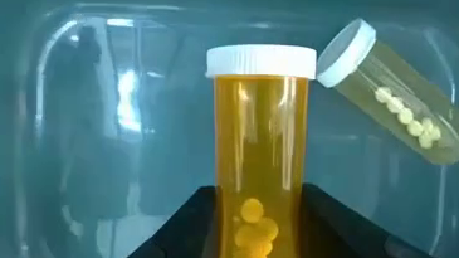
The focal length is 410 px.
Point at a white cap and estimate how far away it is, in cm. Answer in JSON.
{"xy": [343, 56], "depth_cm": 14.7}
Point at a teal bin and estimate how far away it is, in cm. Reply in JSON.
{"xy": [39, 20], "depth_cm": 14.4}
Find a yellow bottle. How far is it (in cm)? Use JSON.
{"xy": [262, 74], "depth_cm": 8.7}
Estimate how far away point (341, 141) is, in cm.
16.7
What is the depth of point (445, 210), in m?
0.17
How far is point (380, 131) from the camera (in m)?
0.17
